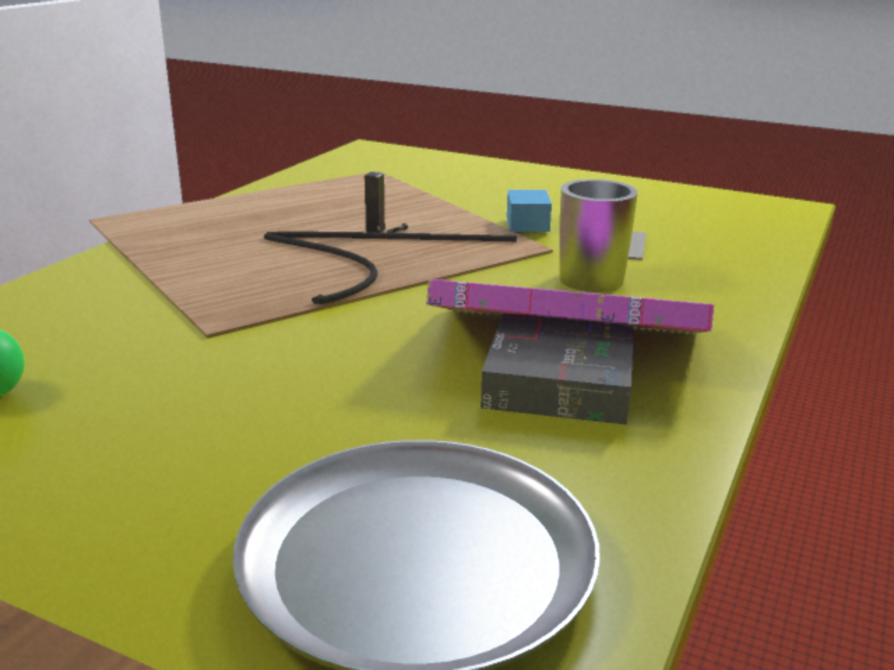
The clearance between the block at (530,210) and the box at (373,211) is 0.11 meters.
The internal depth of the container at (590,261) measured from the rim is 0.07 meters.
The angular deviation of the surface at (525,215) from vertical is 0 deg.
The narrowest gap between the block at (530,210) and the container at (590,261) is 0.08 meters.
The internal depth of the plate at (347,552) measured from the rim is 0.01 meters.
